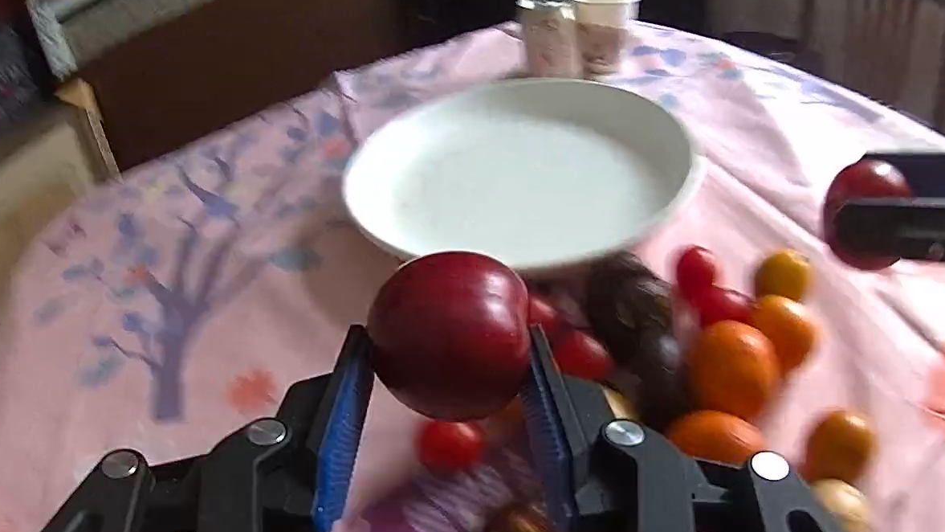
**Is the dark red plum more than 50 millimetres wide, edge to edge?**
no

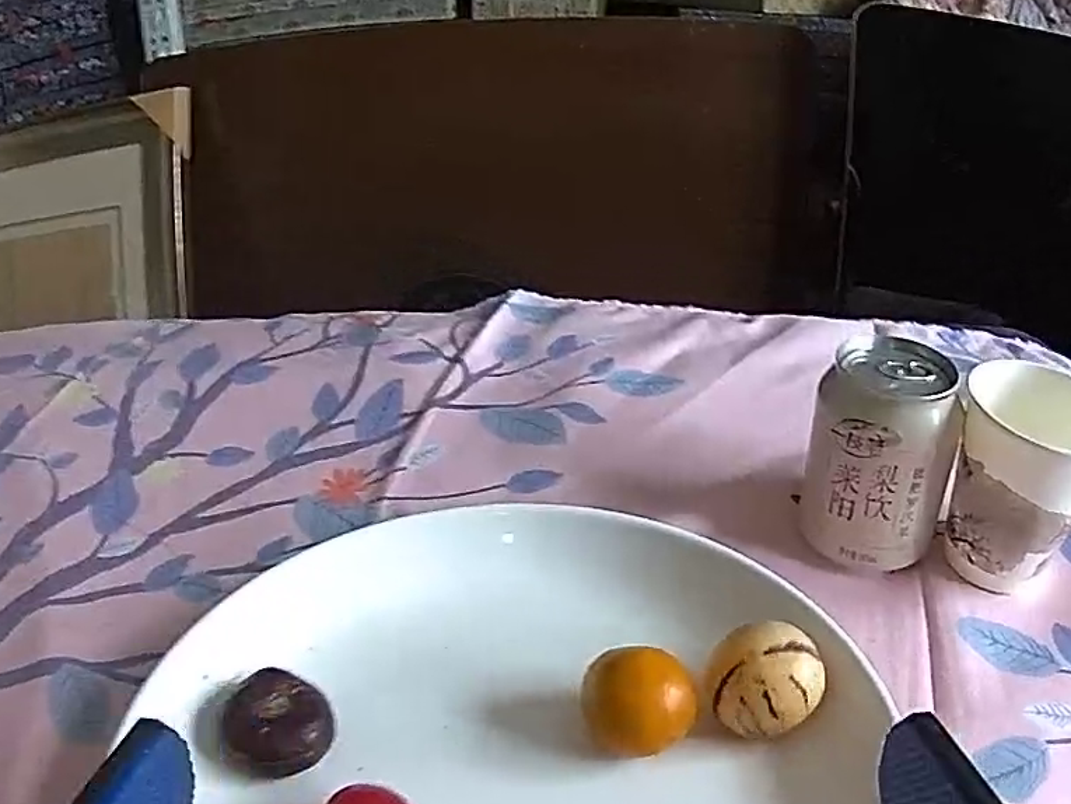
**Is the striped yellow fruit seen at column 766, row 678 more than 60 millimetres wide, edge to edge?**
no

